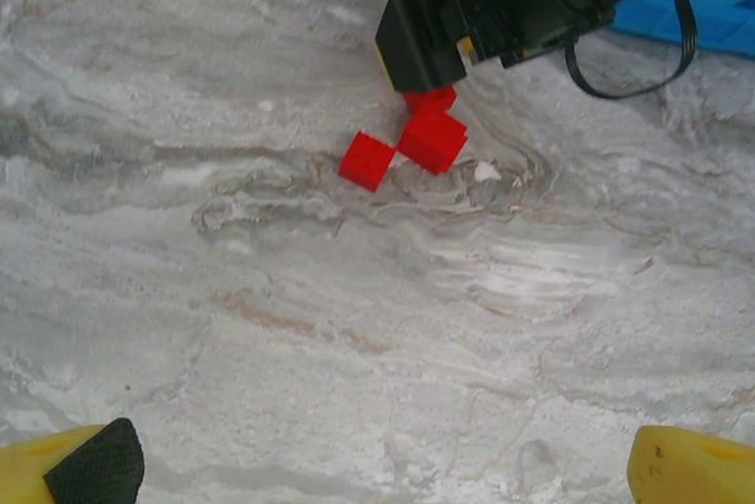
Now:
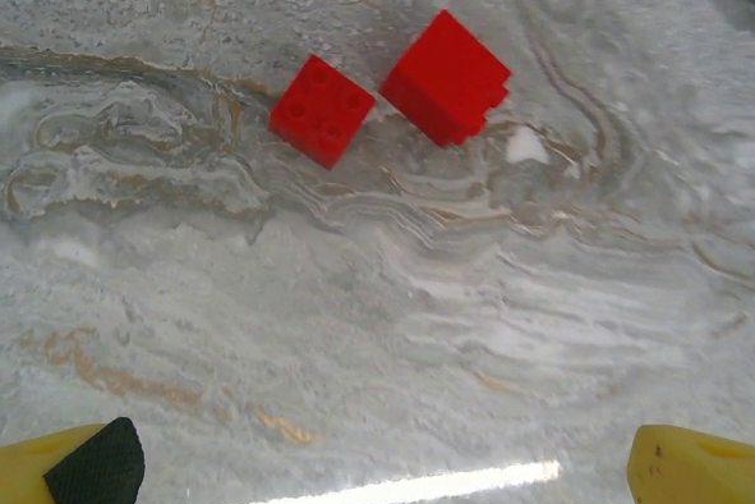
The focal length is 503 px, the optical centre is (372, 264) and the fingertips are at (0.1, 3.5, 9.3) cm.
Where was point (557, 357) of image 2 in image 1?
[532, 292]
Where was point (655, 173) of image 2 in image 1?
[569, 179]
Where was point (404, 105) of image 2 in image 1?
[411, 153]
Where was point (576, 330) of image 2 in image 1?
[541, 275]
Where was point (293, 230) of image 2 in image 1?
[358, 227]
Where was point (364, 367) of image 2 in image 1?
[411, 303]
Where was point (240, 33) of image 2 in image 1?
[317, 128]
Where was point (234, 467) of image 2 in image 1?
[339, 369]
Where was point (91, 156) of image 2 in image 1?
[243, 196]
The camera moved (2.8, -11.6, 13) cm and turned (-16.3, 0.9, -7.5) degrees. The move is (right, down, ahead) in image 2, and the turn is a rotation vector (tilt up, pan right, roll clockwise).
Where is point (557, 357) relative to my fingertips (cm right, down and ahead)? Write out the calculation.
Same point in image 1: (532, 292)
Lens distortion: small
With the camera's turn undone = (532, 292) rotated by (16.3, -0.9, 7.5) degrees = (531, 168)
Disparity in y = 168 − 357 = -189 px
Pixels from centre = 168 − 264 = -96 px
Depth = (focal length × move down − pixels from centre × move ahead) ÷ disparity = (503 × (-11.6) − (-96) × 13) ÷ (-189) = (-5834.8 − (-1248)) ÷ (-189) = -4586.8 ÷ (-189) = 24.3 cm
Right of the camera = (x − centre x) × depth ÷ focal length = (557 − 372) × 24.3 ÷ 503 = 8.9 cm
Down from the camera = (y − centre y) × depth ÷ focal length = (357 − 264) × 24.3 ÷ 503 = 4.5 cm
Offset = (right, down, depth) − fingertips = (8.9, 4.5, 24.3) − (0.1, 3.5, 9.3) = (8.8, 1.0, 15.0) cm
Is that point where the fingertips would close? no
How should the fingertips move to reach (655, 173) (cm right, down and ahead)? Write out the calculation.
Same point in image 1: (569, 179)
Lens distortion: small
With the camera's turn undone = (569, 179) rotated by (16.3, -0.9, 7.5) degrees = (597, 51)
Disparity in y = 51 − 173 = -122 px
Pixels from centre = 51 − 264 = -213 px
Depth = (focal length × move down − pixels from centre × move ahead) ÷ disparity = (503 × (-11.6) − (-213) × 13) ÷ (-122) = (-5834.8 − (-2769)) ÷ (-122) = -3065.8 ÷ (-122) = 25.1 cm
Right of the camera ≈ 14.3 cm
Down from the camera ≈ -4.6 cm
Offset = (right, down, depth) − fingertips = (14.3, -4.6, 25.1) − (0.1, 3.5, 9.3) = (14.2, -8.1, 15.8) cm
Is that point where the fingertips would close? no
